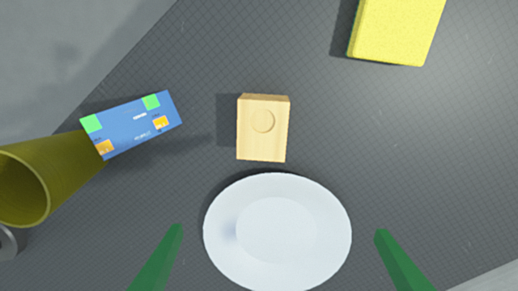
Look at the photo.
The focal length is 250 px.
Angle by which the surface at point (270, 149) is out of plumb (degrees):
90 degrees
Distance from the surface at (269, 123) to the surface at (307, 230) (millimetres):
185 millimetres
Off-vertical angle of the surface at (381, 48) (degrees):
90 degrees
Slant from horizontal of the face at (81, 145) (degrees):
83 degrees
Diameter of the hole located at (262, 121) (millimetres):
27 millimetres
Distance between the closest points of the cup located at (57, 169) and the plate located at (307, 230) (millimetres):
152 millimetres
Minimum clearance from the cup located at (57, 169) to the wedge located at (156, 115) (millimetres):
49 millimetres
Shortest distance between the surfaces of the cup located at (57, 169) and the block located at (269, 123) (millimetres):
179 millimetres
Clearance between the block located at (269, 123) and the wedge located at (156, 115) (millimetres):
79 millimetres
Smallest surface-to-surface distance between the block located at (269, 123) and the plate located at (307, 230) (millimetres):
28 millimetres
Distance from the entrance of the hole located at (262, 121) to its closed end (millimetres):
4 millimetres
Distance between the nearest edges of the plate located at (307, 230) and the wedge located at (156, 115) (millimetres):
103 millimetres
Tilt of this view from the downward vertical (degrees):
20 degrees
